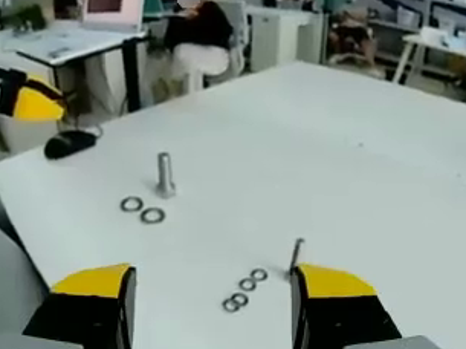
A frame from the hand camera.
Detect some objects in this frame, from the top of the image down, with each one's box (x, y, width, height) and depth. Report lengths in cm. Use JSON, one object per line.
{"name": "white storage bin", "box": [397, 8, 23, 20], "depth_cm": 410.5}
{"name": "black computer mouse", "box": [44, 130, 54, 29], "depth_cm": 59.8}
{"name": "metal bolt", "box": [156, 152, 20, 47], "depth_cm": 47.3}

